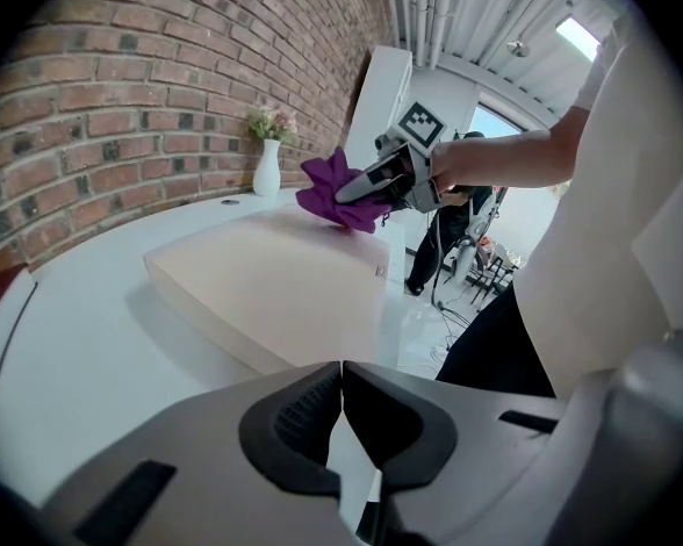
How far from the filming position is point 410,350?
1.205 meters

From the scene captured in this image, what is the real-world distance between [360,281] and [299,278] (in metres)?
0.069

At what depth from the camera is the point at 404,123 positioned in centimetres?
18.5

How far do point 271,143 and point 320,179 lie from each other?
488mm

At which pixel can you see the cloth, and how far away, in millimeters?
(336, 193), 244 millimeters

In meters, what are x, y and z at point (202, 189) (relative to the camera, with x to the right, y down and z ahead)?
(-0.438, -0.265, 0.446)

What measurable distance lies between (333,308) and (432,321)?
1.716m

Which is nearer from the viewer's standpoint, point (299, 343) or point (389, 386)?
point (389, 386)

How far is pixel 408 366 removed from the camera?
42.47 inches

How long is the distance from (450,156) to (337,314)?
10.78 inches

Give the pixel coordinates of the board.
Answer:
(285,286)

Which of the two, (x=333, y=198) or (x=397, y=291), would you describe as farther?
(x=397, y=291)

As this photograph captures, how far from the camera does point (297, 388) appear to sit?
0.231 ft

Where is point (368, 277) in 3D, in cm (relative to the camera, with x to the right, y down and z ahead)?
(3.3, 0.5, 21.2)

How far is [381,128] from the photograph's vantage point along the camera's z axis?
3.504ft

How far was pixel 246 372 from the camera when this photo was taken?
138 millimetres

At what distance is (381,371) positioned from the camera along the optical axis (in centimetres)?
9.0

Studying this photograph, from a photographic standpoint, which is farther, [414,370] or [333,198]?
[414,370]

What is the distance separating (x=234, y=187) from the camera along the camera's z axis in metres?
0.564
